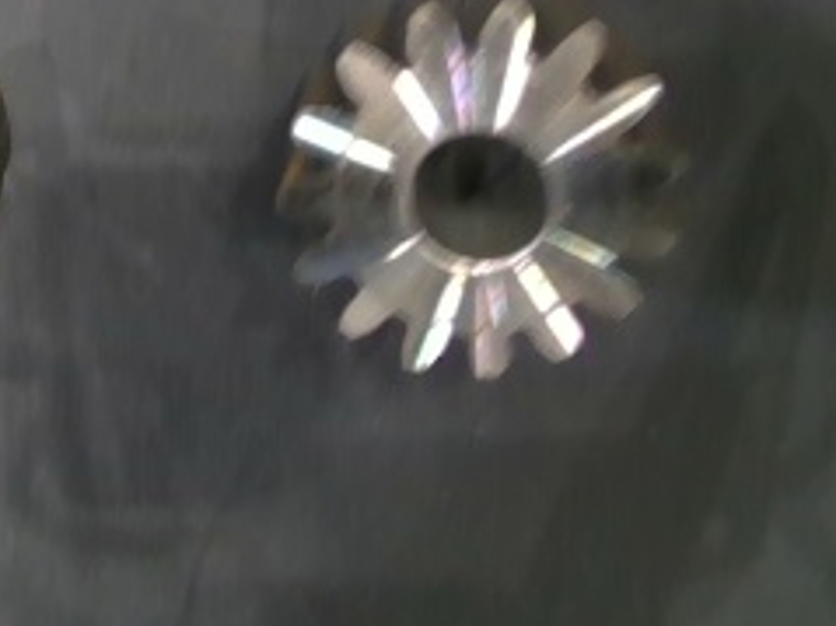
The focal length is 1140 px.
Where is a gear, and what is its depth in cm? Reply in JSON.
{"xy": [477, 204], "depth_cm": 12.1}
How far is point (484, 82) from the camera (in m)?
0.117
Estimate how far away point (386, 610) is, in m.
0.167
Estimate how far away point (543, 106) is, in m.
0.117
